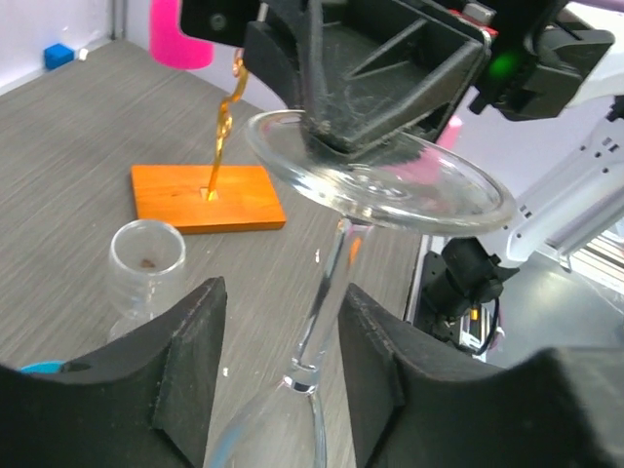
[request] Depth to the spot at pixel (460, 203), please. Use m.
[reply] 0.102
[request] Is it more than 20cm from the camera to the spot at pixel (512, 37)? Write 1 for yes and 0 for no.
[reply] 1
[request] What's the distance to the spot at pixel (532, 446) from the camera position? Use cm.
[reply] 3.9
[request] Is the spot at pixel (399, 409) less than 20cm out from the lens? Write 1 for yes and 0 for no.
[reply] 1
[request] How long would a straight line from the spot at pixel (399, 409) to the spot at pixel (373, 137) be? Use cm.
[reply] 7.9
